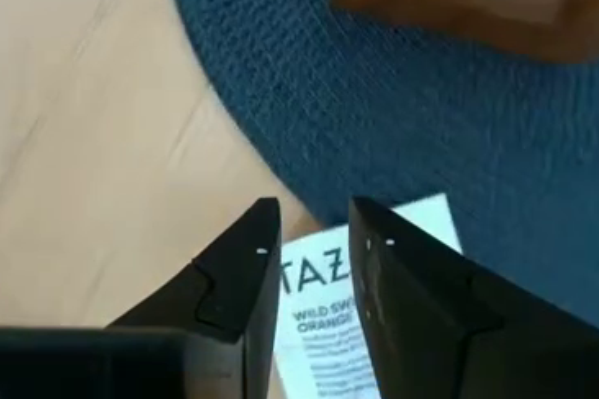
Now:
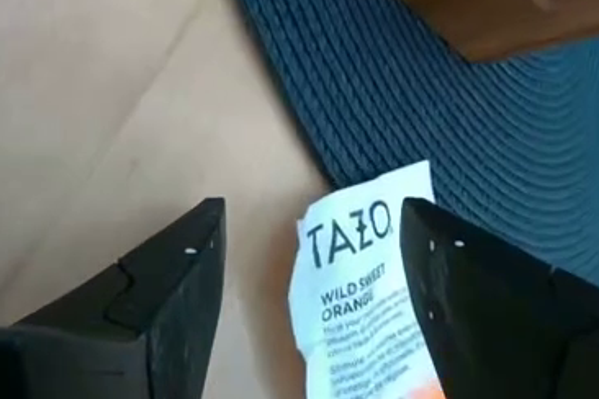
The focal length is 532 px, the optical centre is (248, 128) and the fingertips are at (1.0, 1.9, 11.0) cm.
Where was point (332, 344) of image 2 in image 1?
[309, 349]
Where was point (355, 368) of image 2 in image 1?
[331, 370]
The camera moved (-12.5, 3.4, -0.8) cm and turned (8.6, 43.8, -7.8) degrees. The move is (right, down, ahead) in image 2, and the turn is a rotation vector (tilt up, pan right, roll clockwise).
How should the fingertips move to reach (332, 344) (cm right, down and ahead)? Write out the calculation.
Same point in image 1: (309, 349)
Lens distortion: small
With the camera's turn undone = (309, 349) rotated by (-8.6, -43.8, 7.8) degrees = (-232, 511)
Parallax in x = -232 - 332 = -564 px
Pixels from centre = -232 - 248 = -480 px
Depth = (focal length * move right - pixels from centre * move ahead) / parallax = (532 * (-12.5) - (-480) * (-0.8)) / (-564) = (-6650 - 384) / (-564) = -7034 / (-564) = 12.5 cm
Right of the camera = (x - centre x) * depth / focal length = (332 - 248) * 12.5 / 532 = 2.0 cm
Down from the camera = (y - centre y) * depth / focal length = (344 - 128) * 12.5 / 532 = 5.1 cm
From the fingertips = (right, down, depth) - fingertips = (2.0, 5.1, 12.5) - (1.0, 1.9, 11.0) = (1.0, 3.2, 1.5) cm
Between the fingers? no
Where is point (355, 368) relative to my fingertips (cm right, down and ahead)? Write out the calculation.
Same point in image 1: (331, 370)
Lens distortion: small
With the camera's turn undone = (331, 370) rotated by (-8.6, -43.8, 7.8) degrees = (-199, 533)
Parallax in x = -199 - 355 = -554 px
Pixels from centre = -199 - 248 = -447 px
Depth = (focal length * move right - pixels from centre * move ahead) / parallax = (532 * (-12.5) - (-447) * (-0.8)) / (-554) = (-6650 - 357.6) / (-554) = -7007.6 / (-554) = 12.6 cm
Right of the camera = (x - centre x) * depth / focal length = (355 - 248) * 12.6 / 532 = 2.5 cm
Down from the camera = (y - centre y) * depth / focal length = (368 - 128) * 12.6 / 532 = 5.7 cm
From the fingertips = (right, down, depth) - fingertips = (2.5, 5.7, 12.6) - (1.0, 1.9, 11.0) = (1.5, 3.8, 1.6) cm
Between the fingers? no
